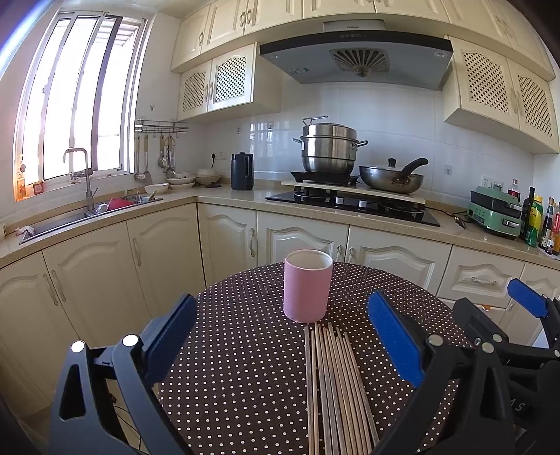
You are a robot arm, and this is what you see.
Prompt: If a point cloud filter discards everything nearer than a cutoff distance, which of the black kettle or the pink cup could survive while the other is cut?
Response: the black kettle

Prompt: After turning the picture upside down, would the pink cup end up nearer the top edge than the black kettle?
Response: yes

